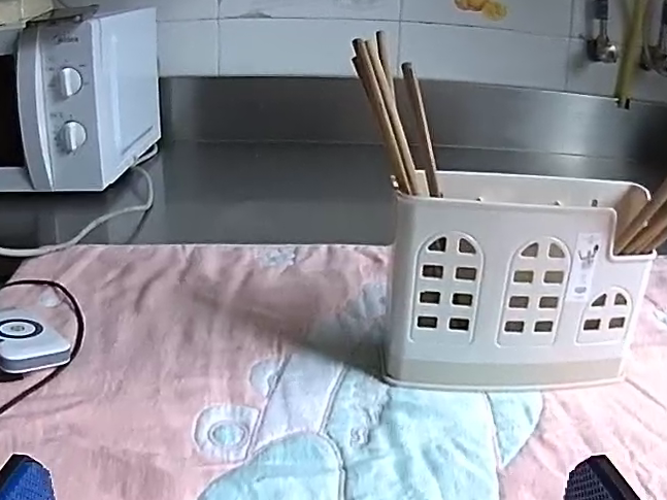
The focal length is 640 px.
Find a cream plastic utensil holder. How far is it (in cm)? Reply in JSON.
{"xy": [511, 291], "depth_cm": 41.4}
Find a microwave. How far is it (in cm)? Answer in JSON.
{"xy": [42, 105], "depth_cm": 78.5}
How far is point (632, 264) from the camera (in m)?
0.41
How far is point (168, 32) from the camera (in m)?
1.09
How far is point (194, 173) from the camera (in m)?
0.97
